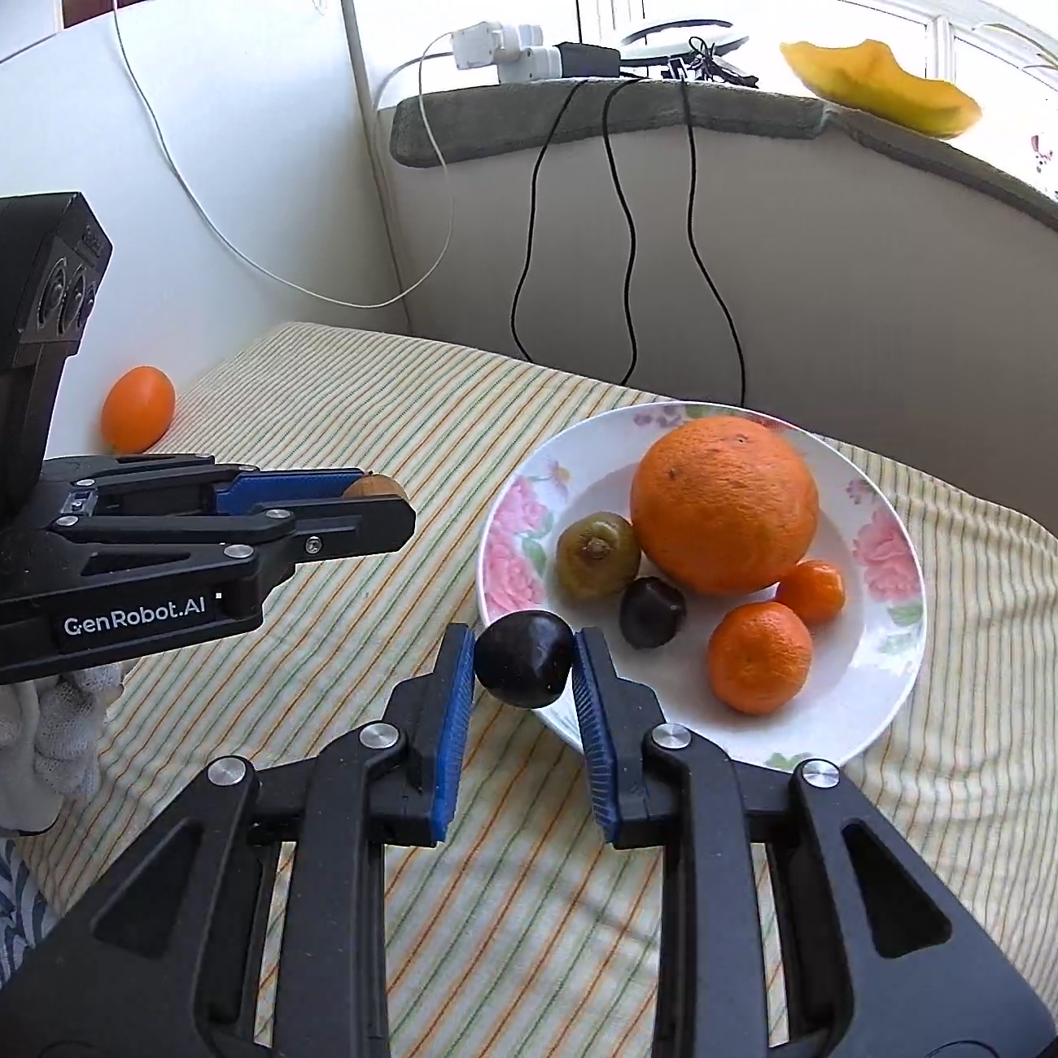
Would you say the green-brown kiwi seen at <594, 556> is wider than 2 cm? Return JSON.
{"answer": true}
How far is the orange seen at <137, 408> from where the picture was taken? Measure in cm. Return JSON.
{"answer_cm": 30.3}
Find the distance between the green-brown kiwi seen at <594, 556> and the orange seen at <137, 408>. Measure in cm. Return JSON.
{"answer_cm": 36.3}
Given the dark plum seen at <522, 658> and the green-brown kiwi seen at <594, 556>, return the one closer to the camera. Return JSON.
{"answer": "dark plum"}
